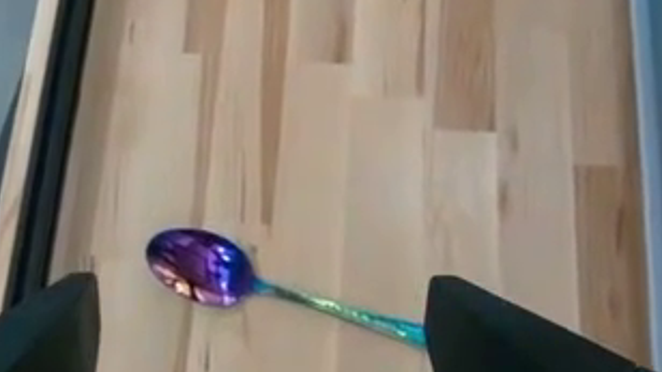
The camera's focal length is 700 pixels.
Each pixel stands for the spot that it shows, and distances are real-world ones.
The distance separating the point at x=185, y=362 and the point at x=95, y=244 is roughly 96 mm.
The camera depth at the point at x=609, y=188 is 447 mm.
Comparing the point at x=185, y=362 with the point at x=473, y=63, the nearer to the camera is the point at x=185, y=362.
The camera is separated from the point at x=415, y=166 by 449 mm.
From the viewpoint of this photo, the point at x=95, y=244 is 429 mm away.
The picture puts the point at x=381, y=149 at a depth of 452 mm.
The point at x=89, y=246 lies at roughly 428 mm from the camera.
